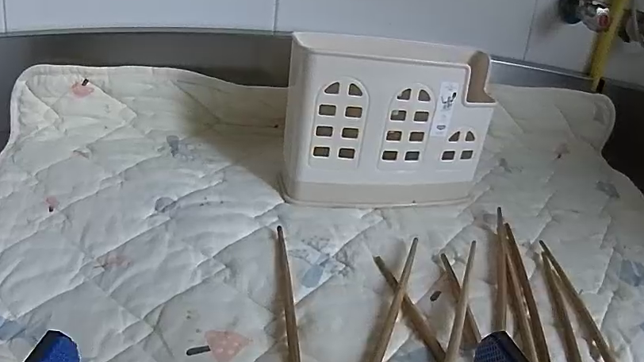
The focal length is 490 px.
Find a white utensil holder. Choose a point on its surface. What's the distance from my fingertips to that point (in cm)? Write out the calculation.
Where the fingertips would meet: pixel (276, 325), depth: about 13.1 cm
White utensil holder: pixel (384, 120), depth: about 40.4 cm
Ahead = object depth - fingertip depth = 40.4 - 13.1 = 27.3 cm
Right of the fingertips: about 9.0 cm
Down from the fingertips: about -10.1 cm
Straight-line distance = sqrt(ahead^2 + right^2 + down^2) = sqrt(27.3^2 + 9.0^2 + (-10.1)^2) = 30.5 cm
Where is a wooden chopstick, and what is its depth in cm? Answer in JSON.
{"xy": [282, 267], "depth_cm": 36.0}
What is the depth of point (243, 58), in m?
0.531
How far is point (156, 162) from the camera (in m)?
0.482
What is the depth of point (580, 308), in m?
0.333
